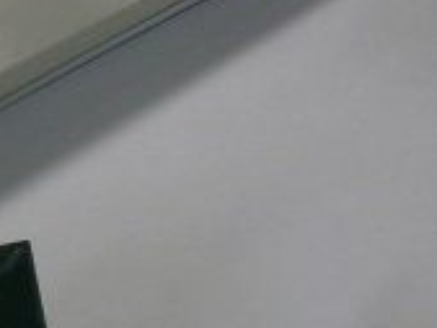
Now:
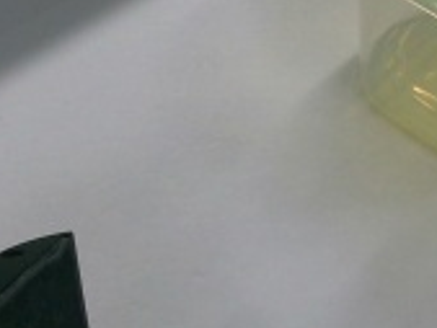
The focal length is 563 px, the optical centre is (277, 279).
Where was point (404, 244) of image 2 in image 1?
out of view
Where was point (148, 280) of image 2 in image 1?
out of view
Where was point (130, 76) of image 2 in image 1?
[98, 209]
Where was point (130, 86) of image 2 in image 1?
[97, 219]
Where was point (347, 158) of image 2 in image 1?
[295, 284]
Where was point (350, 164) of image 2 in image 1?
[297, 289]
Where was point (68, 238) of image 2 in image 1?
on the gripper
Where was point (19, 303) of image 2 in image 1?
on the gripper
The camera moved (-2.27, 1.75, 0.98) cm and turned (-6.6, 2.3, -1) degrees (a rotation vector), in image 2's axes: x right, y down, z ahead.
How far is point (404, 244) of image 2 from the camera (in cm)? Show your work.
Match in image 1: out of view, so can't triangulate
Depth by eye ≈ 15.7 cm
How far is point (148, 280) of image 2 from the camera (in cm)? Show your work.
Match in image 1: out of view, so can't triangulate
Depth by eye ≈ 14.7 cm
